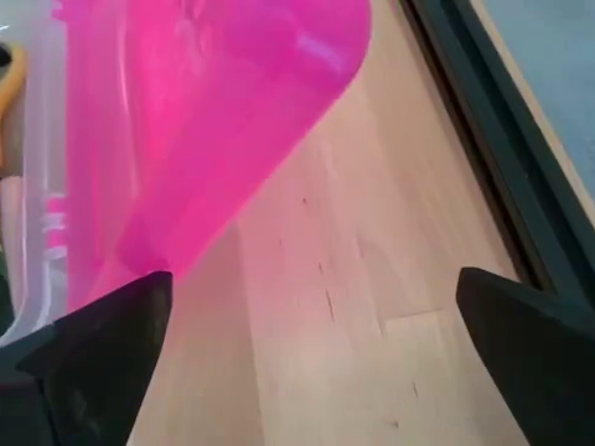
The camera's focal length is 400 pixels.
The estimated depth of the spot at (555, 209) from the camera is 14 centimeters.
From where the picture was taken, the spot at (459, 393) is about 13 centimeters away.
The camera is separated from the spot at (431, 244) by 15 centimeters.
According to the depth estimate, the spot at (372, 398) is 13 centimeters from the camera.
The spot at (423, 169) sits 17 centimeters from the camera.
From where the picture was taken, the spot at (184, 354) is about 15 centimeters away.
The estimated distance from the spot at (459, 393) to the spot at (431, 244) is 5 centimeters.
